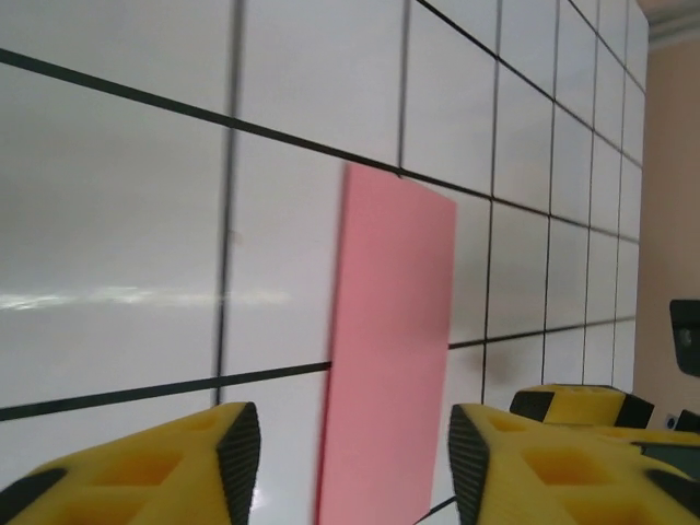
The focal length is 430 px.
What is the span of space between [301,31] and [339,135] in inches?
1.85

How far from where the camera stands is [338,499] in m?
0.210

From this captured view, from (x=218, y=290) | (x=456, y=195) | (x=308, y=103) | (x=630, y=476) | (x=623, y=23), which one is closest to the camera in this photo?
(x=630, y=476)

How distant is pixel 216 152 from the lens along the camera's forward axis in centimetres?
16.2

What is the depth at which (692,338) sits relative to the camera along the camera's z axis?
0.746ft

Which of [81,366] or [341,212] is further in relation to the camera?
[341,212]

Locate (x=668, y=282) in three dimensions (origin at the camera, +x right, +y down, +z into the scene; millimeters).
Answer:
(448, 25, 598)

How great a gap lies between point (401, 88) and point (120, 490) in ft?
0.737

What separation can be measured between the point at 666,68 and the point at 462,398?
632 mm

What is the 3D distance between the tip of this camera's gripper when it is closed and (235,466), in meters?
0.027

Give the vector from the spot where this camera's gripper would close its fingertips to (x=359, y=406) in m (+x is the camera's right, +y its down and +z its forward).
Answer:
(0.004, 0.037, 0.124)

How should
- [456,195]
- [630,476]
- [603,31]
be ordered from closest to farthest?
[630,476], [456,195], [603,31]

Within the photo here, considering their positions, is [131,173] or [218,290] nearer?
[131,173]

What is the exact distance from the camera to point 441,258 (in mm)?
263

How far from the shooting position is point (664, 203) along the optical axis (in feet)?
1.988

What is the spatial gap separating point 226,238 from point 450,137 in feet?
0.536

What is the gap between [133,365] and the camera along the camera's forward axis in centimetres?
14.4

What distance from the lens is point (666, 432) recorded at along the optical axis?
0.606 ft

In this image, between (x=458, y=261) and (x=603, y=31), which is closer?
(x=458, y=261)

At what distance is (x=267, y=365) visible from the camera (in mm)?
180

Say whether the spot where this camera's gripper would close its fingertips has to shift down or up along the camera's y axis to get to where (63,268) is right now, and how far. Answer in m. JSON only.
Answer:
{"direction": "up", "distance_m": 0.033}

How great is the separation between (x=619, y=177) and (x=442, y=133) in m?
0.366

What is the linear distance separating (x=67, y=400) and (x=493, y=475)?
127mm

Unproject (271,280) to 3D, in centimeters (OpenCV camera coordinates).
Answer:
(-3.2, 0.6, 18.1)

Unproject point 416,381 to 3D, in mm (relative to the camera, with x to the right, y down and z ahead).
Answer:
(39, 67, 249)

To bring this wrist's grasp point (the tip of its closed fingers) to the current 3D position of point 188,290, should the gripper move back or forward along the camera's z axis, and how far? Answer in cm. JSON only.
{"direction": "forward", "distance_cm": 6.3}

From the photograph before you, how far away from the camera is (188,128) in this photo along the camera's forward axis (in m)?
0.155
